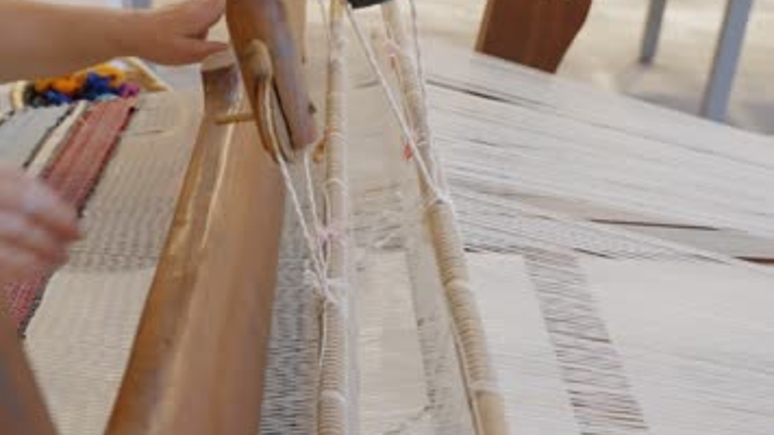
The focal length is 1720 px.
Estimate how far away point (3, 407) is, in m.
1.059
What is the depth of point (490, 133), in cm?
195.0
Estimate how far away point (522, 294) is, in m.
1.648
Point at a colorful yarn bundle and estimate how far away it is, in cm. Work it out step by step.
Position in the image: (81, 88)
Edges: (27, 94), (135, 83)
Size in the image = √((135 - 27)² + (94 - 83)²) = 109 px
Real size ≈ 16.9 cm
Distance = focal length · real size / size in the image = 1720 · 16.9 / 109 = 266.7 cm
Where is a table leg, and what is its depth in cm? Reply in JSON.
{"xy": [731, 40], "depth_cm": 307.2}
